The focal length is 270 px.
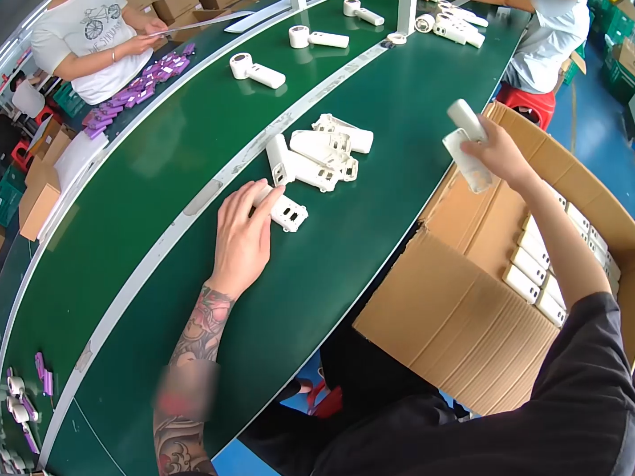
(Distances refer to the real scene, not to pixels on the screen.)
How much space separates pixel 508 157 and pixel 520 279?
11.82 inches

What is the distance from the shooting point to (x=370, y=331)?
425mm

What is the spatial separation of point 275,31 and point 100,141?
0.748 m

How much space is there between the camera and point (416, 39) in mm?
637

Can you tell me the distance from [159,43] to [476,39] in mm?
3579

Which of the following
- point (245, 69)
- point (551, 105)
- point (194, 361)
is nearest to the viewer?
point (194, 361)

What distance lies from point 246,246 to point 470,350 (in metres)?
0.384

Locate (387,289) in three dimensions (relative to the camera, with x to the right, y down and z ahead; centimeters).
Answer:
(11.0, 8.2, 41.6)

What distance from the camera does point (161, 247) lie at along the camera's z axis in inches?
17.42

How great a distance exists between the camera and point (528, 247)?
0.478 metres

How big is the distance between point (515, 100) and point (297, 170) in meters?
1.249

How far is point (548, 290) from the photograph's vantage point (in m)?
0.433

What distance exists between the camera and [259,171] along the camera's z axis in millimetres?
470

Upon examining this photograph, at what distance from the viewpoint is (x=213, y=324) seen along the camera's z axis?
33.1cm

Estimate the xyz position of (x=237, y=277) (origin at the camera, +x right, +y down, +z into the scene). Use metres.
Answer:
(-0.108, 0.053, 0.355)

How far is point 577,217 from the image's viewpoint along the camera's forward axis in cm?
47.4

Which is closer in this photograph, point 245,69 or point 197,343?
point 197,343

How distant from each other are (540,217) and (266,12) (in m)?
1.058

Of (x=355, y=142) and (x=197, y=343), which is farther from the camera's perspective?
(x=355, y=142)

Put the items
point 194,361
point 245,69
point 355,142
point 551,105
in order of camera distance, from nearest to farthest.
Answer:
point 194,361
point 355,142
point 245,69
point 551,105

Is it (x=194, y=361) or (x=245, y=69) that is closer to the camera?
(x=194, y=361)

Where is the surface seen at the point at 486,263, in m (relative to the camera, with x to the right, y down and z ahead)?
(0.358, 0.055, 0.501)

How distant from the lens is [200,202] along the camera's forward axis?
466mm
